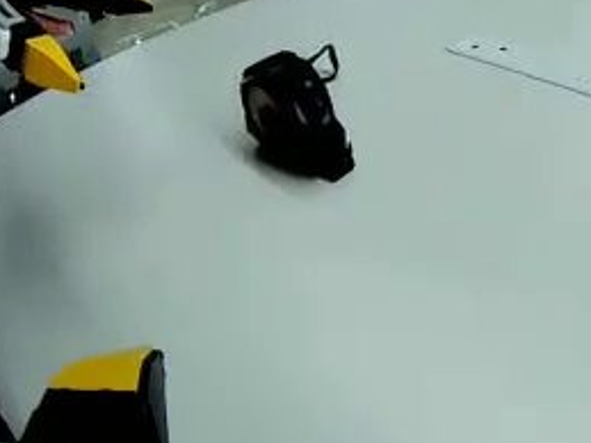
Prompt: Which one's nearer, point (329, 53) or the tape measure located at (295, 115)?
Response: tape measure located at (295, 115)

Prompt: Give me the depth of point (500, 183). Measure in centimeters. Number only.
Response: 33.3

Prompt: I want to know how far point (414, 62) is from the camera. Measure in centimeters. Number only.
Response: 50.4

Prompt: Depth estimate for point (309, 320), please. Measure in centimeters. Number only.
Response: 28.5

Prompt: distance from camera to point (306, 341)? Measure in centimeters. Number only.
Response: 27.5

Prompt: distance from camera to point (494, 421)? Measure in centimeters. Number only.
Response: 21.1

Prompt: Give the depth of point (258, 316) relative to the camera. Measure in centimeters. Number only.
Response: 29.5

